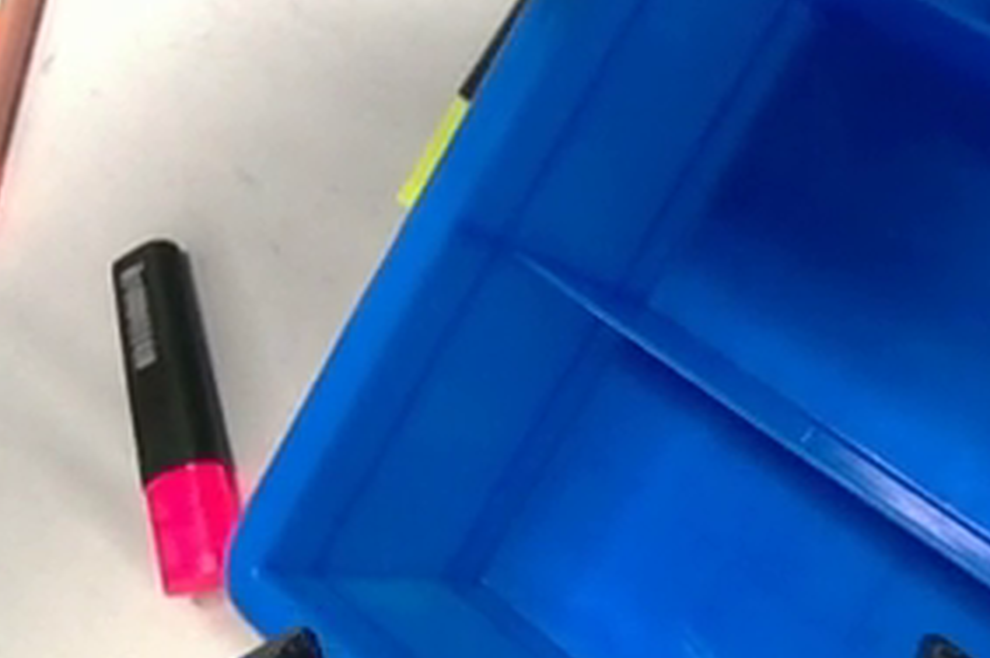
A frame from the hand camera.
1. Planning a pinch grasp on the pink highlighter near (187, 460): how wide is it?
0.024 metres.
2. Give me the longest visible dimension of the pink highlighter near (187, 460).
0.105 metres.
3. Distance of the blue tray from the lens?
0.318 metres.
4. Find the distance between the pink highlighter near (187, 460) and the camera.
0.388 metres.
